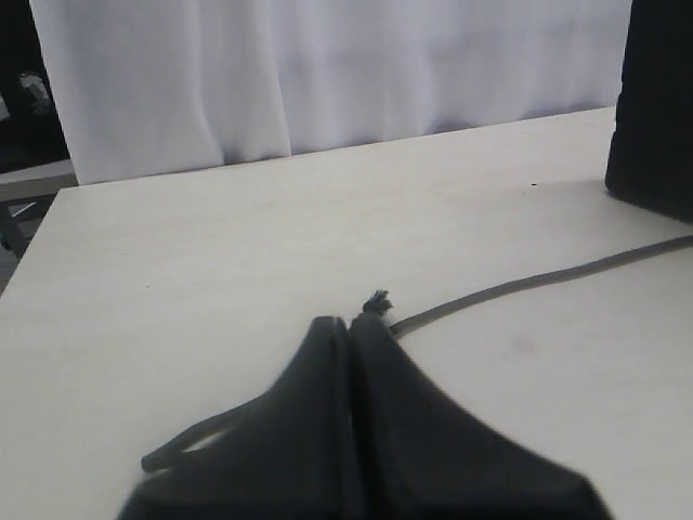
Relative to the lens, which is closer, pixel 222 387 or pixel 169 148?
pixel 222 387

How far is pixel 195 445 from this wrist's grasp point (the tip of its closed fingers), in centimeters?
23.3

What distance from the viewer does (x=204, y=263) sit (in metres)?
0.48

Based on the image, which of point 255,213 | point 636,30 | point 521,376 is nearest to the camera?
point 521,376

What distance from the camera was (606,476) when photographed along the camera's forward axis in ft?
0.92

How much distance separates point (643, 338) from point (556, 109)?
0.46 metres

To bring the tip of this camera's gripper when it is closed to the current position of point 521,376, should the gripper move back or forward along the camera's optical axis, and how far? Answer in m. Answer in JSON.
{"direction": "forward", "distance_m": 0.220}

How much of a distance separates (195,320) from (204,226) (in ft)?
0.48

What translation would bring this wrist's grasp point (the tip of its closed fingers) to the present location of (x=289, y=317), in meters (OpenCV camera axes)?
(-0.043, 0.031, 0.286)

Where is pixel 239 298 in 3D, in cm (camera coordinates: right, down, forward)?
(-8.5, 5.1, 43.1)

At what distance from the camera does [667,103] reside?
443 millimetres

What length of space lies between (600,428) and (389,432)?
28.6 cm

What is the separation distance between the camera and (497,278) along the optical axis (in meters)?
0.42

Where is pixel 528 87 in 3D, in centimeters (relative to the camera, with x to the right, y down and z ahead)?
(24.6, -19.8, 71.5)

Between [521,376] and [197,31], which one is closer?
[521,376]

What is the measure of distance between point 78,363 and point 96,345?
19 mm

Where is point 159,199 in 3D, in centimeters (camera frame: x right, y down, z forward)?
(-20.5, -4.0, 59.4)

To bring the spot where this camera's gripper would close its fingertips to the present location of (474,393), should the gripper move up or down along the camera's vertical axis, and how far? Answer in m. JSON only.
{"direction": "down", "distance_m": 0.066}

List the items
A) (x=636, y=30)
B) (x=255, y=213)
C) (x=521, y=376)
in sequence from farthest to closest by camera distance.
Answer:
(x=255, y=213)
(x=636, y=30)
(x=521, y=376)

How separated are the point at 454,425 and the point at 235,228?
474 millimetres

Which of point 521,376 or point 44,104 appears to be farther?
point 44,104

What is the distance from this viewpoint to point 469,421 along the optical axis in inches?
2.85

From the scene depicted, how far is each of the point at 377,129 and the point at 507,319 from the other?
375 mm

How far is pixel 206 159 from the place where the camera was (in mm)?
650

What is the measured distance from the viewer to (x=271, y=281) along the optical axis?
44.8 centimetres

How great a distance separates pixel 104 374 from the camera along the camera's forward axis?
37.1 cm

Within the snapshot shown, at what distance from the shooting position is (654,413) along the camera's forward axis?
1.018ft
